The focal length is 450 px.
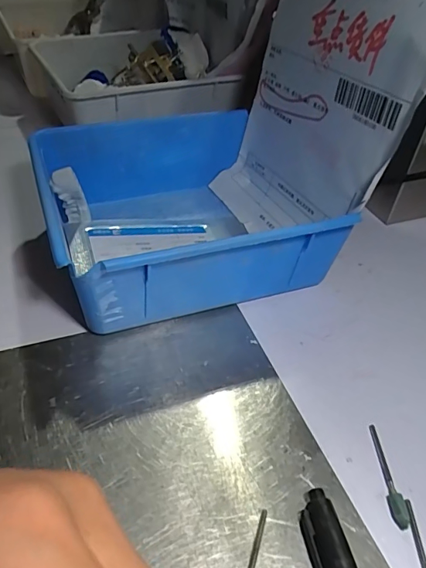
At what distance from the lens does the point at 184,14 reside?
0.44 meters

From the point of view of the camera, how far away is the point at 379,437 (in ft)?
0.74

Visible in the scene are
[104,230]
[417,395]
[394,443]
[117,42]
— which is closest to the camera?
[394,443]

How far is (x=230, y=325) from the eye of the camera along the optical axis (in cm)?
26.7

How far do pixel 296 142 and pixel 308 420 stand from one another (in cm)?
18.2

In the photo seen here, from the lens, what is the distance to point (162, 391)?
0.23 meters

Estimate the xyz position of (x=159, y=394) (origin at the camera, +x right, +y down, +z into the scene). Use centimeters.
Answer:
(-2.8, 5.7, 23.1)

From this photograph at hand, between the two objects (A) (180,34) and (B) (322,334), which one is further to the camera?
(A) (180,34)

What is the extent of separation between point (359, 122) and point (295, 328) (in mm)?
124

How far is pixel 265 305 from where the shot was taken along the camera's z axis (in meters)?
0.29

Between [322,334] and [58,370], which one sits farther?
[322,334]

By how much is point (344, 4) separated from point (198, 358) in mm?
215

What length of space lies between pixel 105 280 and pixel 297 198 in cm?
15.6

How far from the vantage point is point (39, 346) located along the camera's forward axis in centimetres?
24.6

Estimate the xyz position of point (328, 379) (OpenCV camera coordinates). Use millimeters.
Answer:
(62, 52, 248)

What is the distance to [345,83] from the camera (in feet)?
0.84

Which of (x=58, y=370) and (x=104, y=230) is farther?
(x=104, y=230)

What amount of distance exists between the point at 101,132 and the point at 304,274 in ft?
0.55

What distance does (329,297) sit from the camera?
292 millimetres

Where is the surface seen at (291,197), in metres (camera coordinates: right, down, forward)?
(0.054, -0.061, 0.314)

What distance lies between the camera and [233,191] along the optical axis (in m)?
0.36

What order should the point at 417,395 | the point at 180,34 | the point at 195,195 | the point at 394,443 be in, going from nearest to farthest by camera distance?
the point at 394,443 < the point at 417,395 < the point at 195,195 < the point at 180,34

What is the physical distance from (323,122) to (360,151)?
0.125ft
